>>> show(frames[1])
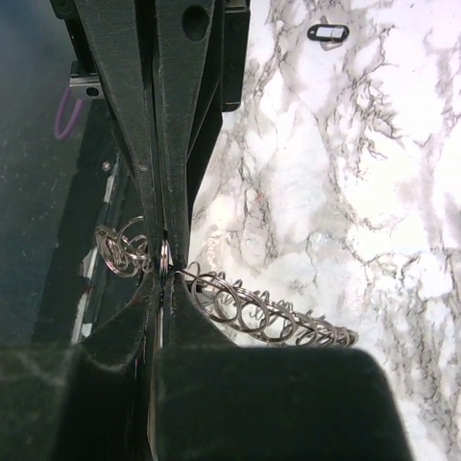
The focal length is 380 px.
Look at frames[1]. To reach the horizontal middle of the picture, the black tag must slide left.
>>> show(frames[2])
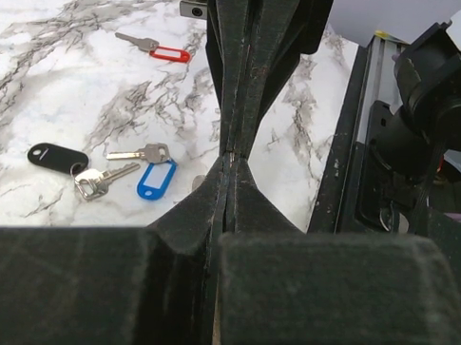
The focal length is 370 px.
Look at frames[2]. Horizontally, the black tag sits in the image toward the left.
